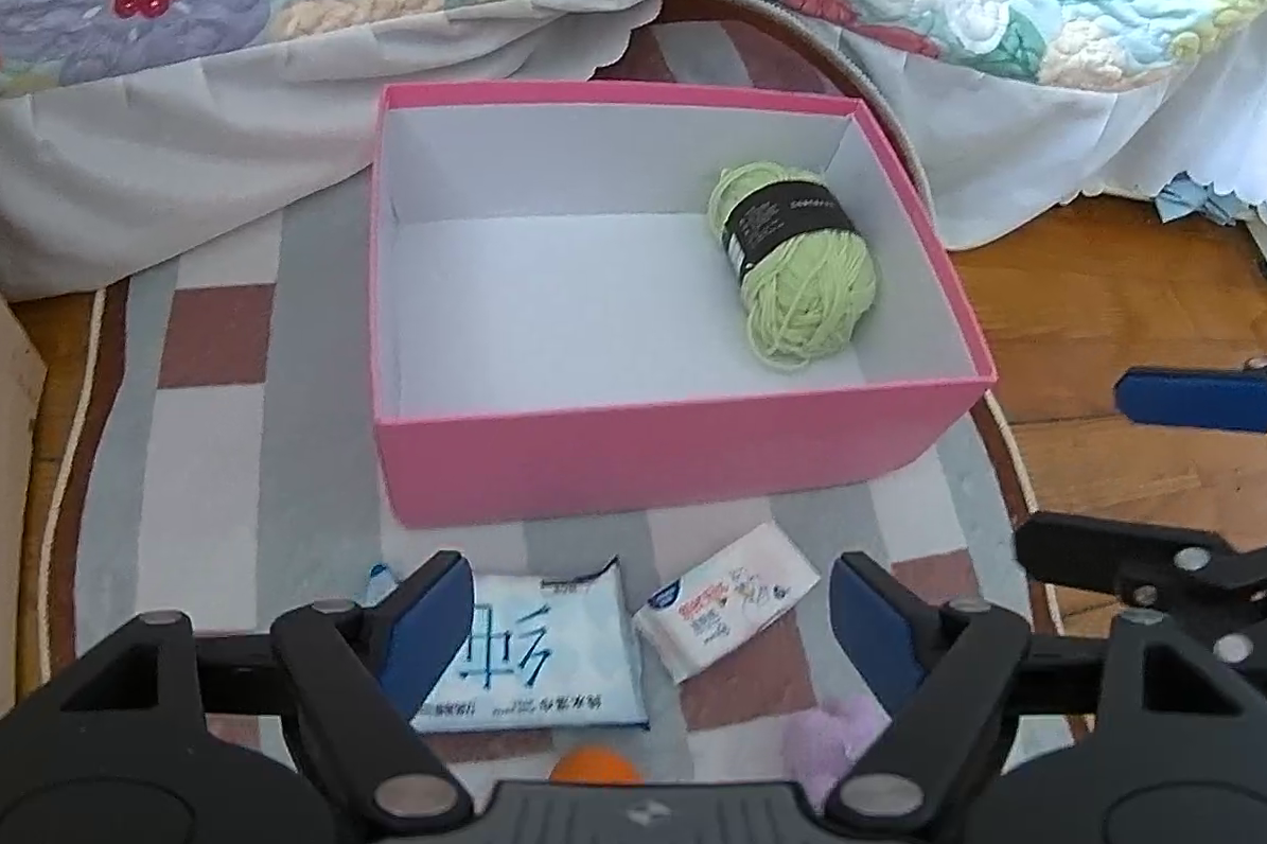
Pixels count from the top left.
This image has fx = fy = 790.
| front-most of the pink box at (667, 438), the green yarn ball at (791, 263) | the pink box |
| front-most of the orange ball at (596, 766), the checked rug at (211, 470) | the orange ball |
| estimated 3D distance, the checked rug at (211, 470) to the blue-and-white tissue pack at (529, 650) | 19 cm |
